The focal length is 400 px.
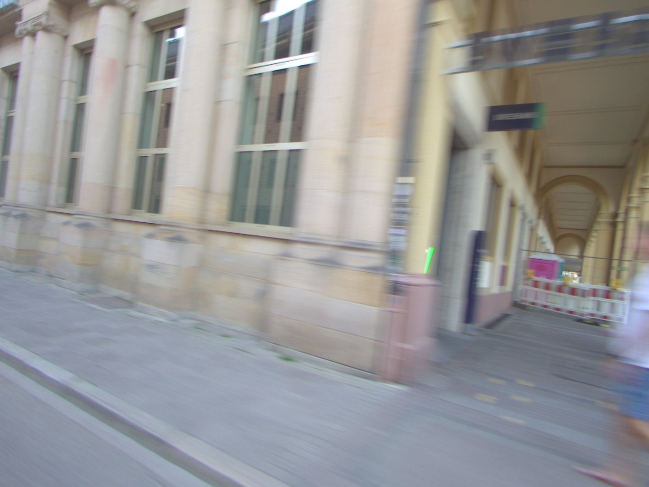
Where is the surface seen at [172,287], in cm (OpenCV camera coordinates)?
(-239, 66, 627)

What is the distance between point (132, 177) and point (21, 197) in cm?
347

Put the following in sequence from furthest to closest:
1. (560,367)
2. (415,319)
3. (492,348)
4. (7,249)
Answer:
(7,249) → (492,348) → (560,367) → (415,319)

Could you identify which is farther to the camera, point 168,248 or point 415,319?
point 168,248

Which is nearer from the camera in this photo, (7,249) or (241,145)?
(241,145)

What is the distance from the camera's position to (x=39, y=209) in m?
9.66

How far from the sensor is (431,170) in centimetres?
469

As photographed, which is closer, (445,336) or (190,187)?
(190,187)

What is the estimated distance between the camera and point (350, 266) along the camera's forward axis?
15.2ft

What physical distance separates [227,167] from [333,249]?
9.20 ft

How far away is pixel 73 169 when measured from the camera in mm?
10007

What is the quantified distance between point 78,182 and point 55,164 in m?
0.83

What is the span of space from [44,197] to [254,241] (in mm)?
6893

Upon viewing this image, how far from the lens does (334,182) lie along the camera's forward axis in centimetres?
502

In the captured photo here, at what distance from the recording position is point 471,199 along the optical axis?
7.57 metres

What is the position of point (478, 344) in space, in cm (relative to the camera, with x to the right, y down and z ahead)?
(272, 171, 703)

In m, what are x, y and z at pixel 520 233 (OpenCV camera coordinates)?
(6.96, -0.32, 14.26)

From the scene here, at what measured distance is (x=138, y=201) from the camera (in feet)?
28.2

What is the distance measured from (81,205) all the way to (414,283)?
7043mm

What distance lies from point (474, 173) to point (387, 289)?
4188 mm

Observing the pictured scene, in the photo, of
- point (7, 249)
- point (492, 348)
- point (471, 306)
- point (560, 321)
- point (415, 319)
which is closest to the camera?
point (415, 319)

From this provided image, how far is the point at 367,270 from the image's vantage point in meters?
4.55

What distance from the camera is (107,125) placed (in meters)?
8.12
